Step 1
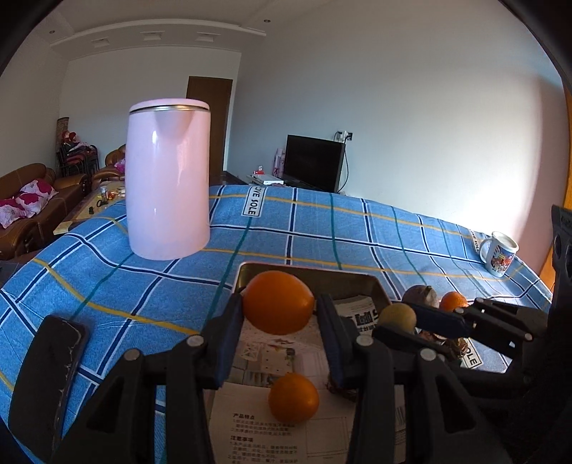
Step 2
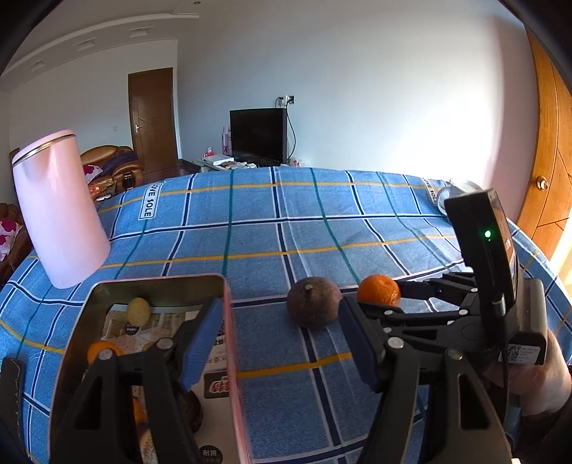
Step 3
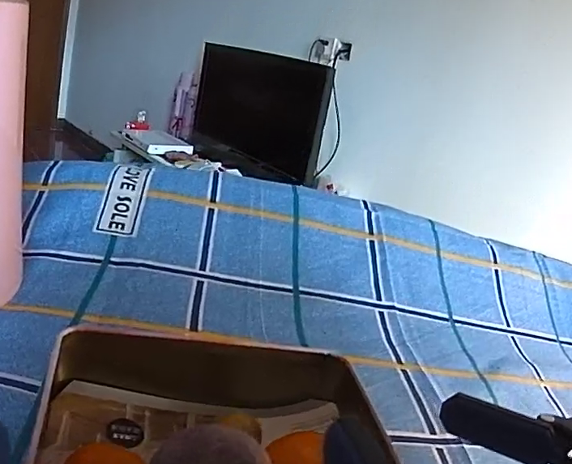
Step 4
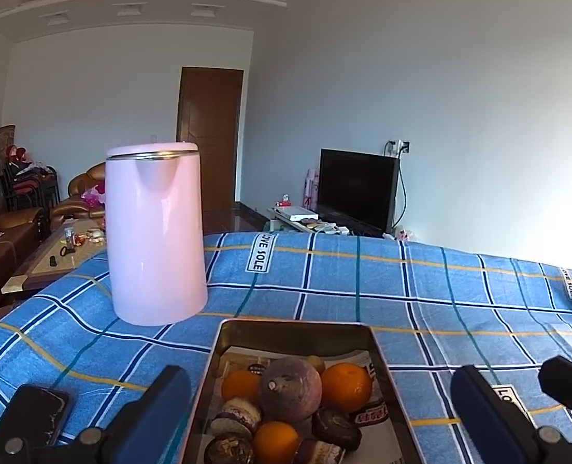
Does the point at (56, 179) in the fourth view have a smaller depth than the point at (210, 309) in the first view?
nope
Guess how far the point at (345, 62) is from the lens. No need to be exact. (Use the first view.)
1.38 meters
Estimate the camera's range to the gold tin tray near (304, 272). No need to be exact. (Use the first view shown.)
0.23 meters
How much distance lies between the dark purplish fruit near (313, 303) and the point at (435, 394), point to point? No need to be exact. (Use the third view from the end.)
0.13 meters
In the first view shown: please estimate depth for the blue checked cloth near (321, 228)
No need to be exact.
0.40 meters
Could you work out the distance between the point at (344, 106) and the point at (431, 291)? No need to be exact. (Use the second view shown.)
1.40 meters
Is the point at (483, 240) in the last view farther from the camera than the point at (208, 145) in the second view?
nope
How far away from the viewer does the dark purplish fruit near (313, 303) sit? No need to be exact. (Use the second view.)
0.17 meters
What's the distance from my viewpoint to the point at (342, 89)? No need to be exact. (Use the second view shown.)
1.11 meters
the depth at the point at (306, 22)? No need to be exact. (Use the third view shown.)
1.92 meters
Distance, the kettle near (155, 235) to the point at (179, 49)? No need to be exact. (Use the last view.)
4.36 meters
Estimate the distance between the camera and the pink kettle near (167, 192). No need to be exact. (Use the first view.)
0.25 meters
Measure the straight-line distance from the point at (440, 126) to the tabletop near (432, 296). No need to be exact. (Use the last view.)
1.41 meters
